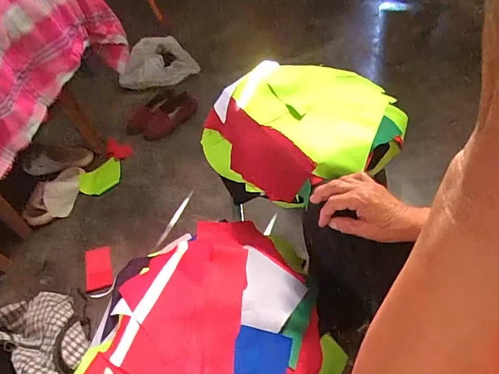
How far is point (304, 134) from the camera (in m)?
0.69
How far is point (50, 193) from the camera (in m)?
1.23
